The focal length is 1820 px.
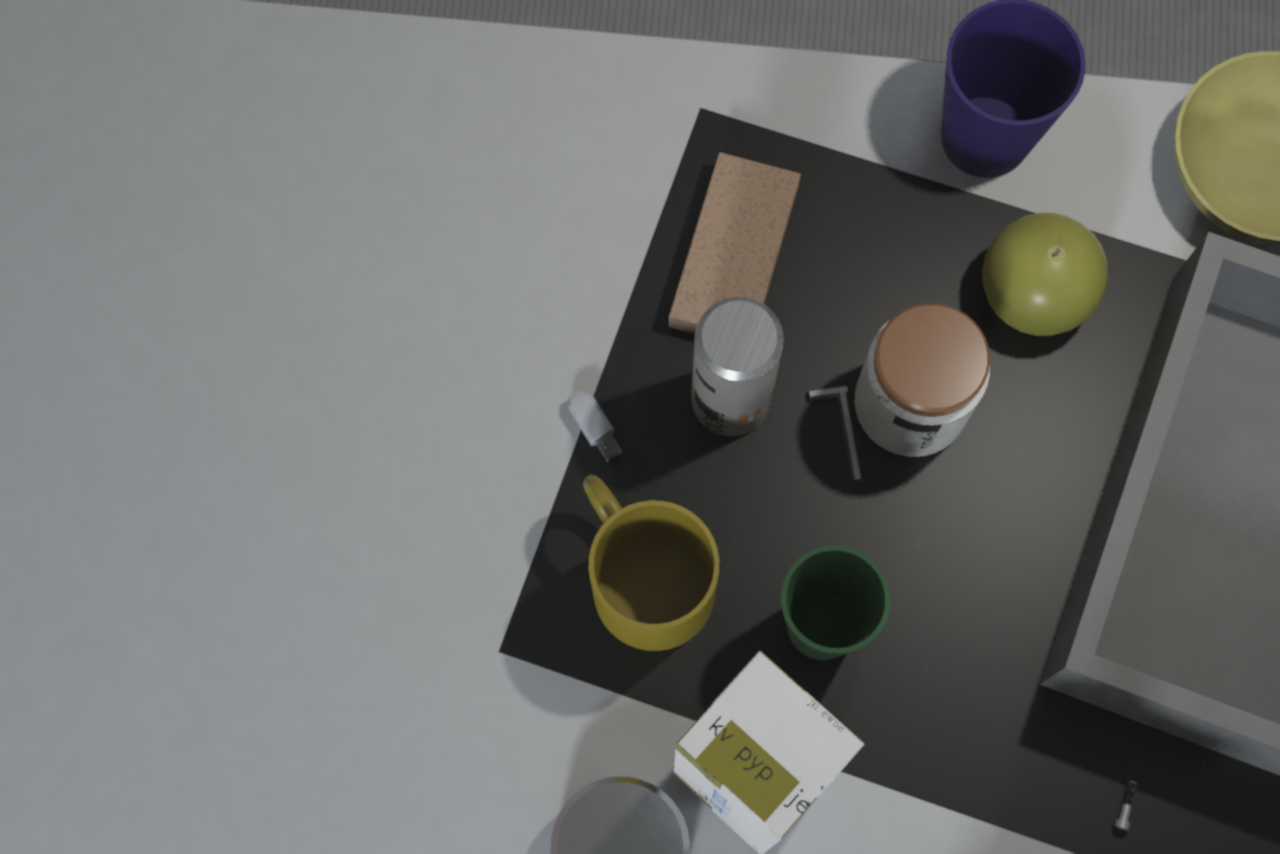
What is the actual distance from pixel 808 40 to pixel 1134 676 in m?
1.34

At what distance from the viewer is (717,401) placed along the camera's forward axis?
1.14 m

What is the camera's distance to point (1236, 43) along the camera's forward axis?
226.1 cm

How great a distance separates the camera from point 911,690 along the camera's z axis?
116.5 cm

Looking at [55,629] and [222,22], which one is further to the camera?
[222,22]

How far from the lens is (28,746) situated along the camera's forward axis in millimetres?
1162

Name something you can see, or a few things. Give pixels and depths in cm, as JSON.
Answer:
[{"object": "cup", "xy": [1007, 82], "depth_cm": 124.9}]

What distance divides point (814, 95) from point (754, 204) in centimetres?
10.5

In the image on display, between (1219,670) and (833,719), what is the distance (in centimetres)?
33.3

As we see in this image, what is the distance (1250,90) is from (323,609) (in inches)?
28.35

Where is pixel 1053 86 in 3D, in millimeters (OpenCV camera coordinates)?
(274, -226, 1207)

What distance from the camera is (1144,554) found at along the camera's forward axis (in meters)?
1.18

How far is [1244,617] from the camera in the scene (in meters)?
1.17

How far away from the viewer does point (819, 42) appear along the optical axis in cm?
226.7

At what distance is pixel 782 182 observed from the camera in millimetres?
1235

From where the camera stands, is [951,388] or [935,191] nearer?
[951,388]

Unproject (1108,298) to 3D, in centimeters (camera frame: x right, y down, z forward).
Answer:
(31.8, -8.7, 123.4)

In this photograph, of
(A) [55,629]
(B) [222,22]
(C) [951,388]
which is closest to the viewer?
(C) [951,388]
